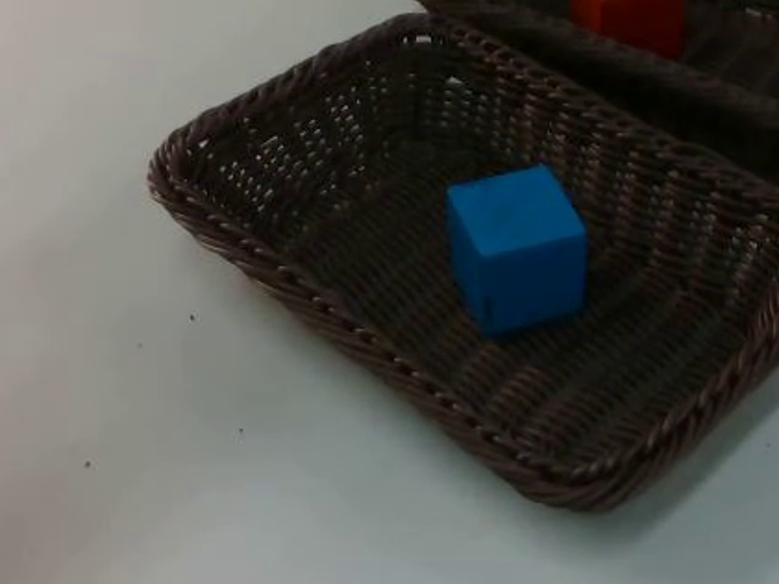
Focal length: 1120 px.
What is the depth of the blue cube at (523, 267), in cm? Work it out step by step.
Real size ≈ 6.8 cm
Edge pixels: (501, 176), (537, 323)
Size in pixels = √((537 − 501)² + (323 − 176)²) = 151 px
Distance = focal length × real size ÷ size in pixels = 1120 × 6.8 ÷ 151 = 50.4 cm
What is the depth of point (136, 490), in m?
0.472
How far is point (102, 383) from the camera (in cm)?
51.2
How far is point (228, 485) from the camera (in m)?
0.474
